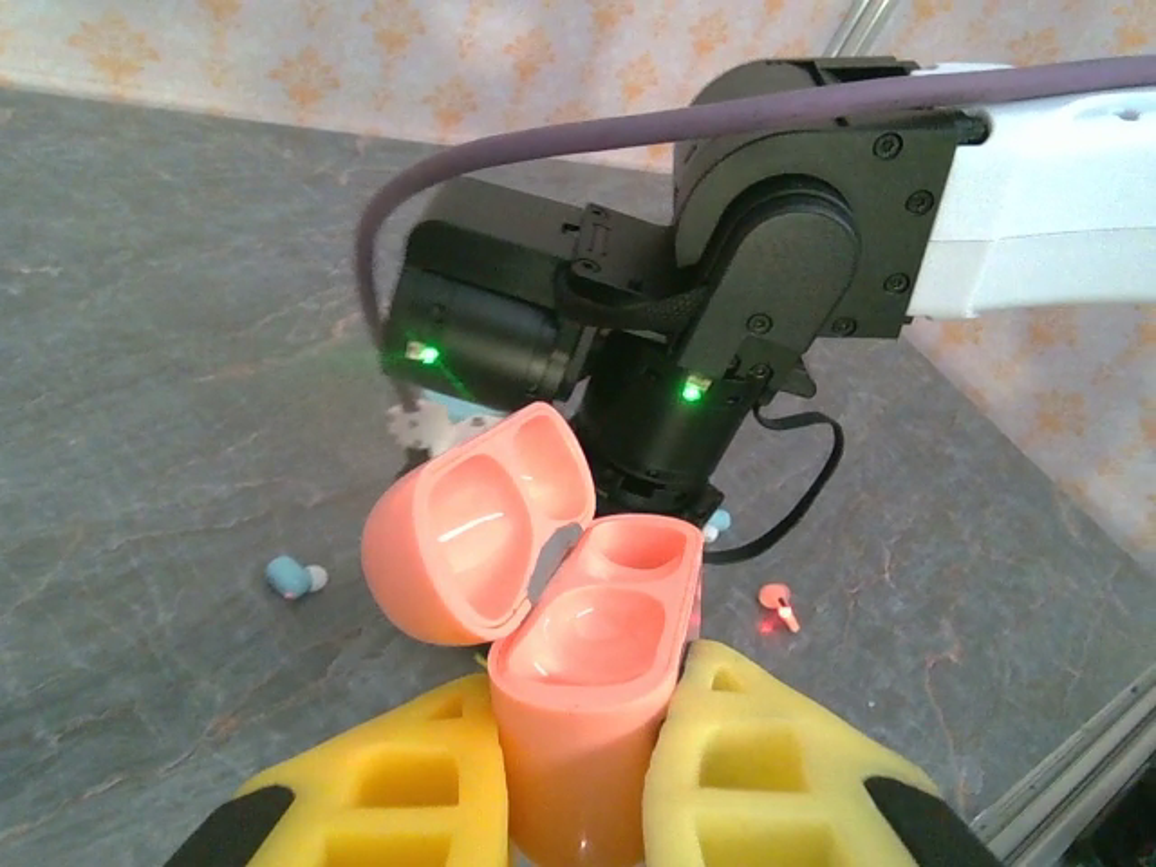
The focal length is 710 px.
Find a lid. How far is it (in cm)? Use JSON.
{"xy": [456, 537], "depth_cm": 8.7}
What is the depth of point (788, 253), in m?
0.174
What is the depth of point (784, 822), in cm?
5.7
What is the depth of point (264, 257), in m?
0.496
